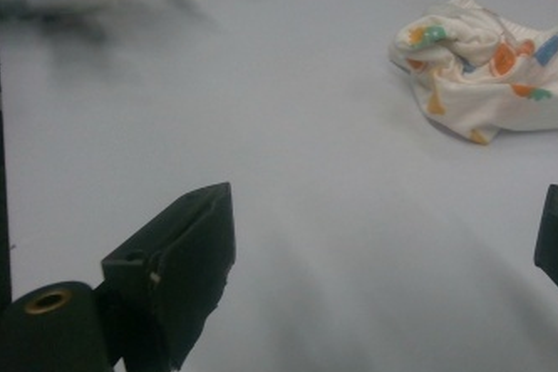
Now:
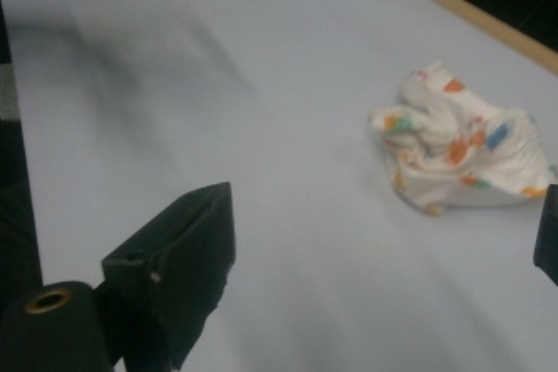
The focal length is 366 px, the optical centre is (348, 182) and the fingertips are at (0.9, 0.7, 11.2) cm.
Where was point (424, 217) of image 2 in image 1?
[469, 146]
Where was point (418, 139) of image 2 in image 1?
[453, 53]
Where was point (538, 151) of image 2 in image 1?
out of view
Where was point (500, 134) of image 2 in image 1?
[551, 47]
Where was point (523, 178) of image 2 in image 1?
out of view
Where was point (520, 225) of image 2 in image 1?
out of view
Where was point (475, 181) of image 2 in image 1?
[531, 90]
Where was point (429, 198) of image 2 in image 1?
[474, 119]
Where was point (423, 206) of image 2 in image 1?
[467, 132]
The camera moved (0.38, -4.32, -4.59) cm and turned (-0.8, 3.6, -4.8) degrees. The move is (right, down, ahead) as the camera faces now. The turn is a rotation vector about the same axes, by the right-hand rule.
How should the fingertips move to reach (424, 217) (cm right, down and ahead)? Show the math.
In image 1: (469, 146)
Lens distortion: small
Without the rotation = (469, 146) rotated by (0.8, -3.6, 4.8) degrees = (447, 151)
Disparity in y = 151 - 217 = -66 px
Pixels from centre = 151 - 182 = -31 px
Depth = (focal length * move down - pixels from centre * move ahead) / disparity = (366 * (-4.32) - (-31) * (-4.59)) / (-66) = (-1581.12 - 142.29) / (-66) = -1723.41 / (-66) = 26.1 cm
Right of the camera = (x - centre x) * depth / focal length = (424 - 348) * 26.1 / 366 = 5.4 cm
Down from the camera = (y - centre y) * depth / focal length = (217 - 182) * 26.1 / 366 = 2.5 cm
From the fingertips = (right, down, depth) - fingertips = (5.4, 2.5, 26.1) - (0.9, 0.7, 11.2) = (4.5, 1.8, 14.9) cm
Between the fingers? no
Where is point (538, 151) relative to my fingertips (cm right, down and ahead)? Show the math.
In image 1: out of view, so can't triangulate
Depth by eye: about 29.9 cm
Right of the camera: about 15.7 cm
Down from the camera: about -2.5 cm
From the fingertips = (right, down, depth) - fingertips = (15.7, -2.5, 29.9) - (0.9, 0.7, 11.2) = (14.8, -3.2, 18.7) cm
Between the fingers? no
